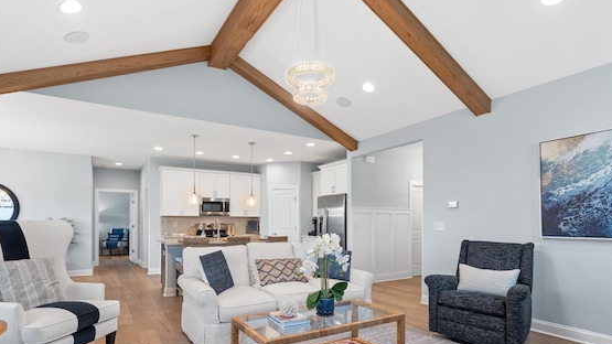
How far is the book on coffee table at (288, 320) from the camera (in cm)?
243.8
